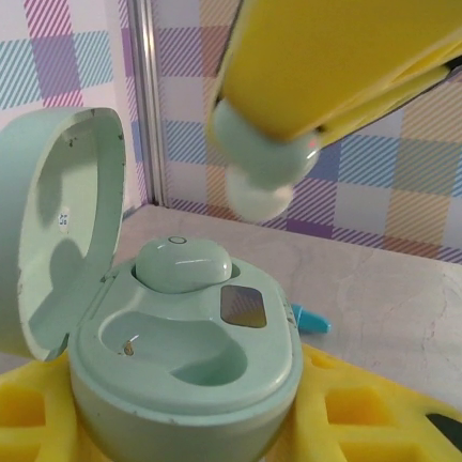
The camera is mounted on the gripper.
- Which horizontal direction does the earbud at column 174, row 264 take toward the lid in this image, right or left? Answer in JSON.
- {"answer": "left"}
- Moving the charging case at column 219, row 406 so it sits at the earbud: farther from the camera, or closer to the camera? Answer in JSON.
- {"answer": "farther"}
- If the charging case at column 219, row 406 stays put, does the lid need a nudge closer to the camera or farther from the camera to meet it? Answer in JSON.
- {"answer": "closer"}
